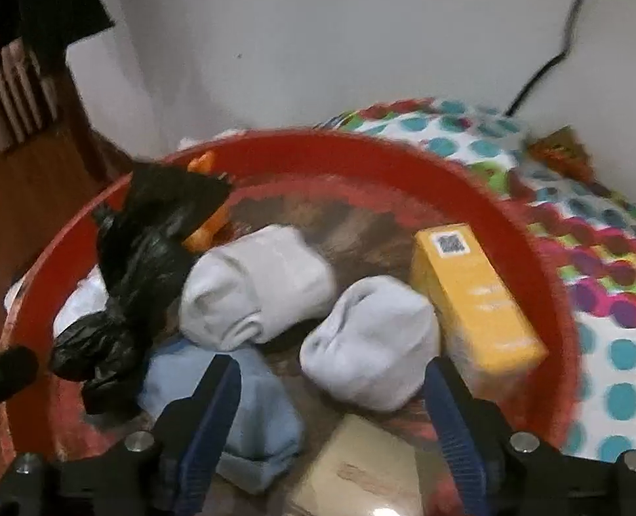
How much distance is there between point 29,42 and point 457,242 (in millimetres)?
786

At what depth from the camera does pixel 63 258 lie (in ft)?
0.790

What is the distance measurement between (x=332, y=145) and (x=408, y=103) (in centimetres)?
10.7

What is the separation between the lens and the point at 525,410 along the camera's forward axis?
6.89 inches

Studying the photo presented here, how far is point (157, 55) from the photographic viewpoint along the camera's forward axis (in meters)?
0.799

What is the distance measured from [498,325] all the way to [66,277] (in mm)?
268

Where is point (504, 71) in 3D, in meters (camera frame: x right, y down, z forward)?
(0.178, -0.179, 0.327)

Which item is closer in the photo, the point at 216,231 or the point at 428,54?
the point at 216,231

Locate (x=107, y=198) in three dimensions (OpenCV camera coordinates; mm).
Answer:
(-157, -44, 267)

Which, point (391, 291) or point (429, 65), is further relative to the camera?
point (429, 65)

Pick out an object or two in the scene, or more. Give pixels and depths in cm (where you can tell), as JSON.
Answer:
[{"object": "black bag", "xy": [141, 261], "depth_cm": 17.2}, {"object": "rolled white sock", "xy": [374, 350], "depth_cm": 16.8}, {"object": "round red tray", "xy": [548, 261], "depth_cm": 19.9}, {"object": "yellow box", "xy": [476, 300], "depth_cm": 16.8}, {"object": "blue sock", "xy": [244, 414]}]

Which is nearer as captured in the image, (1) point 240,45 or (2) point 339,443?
(2) point 339,443

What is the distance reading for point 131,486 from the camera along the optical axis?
0.061 meters

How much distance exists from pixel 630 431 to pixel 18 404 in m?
0.336

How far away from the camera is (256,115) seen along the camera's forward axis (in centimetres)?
66.5

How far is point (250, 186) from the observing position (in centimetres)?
32.3

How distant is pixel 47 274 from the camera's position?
0.739 feet

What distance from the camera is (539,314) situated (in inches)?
7.67
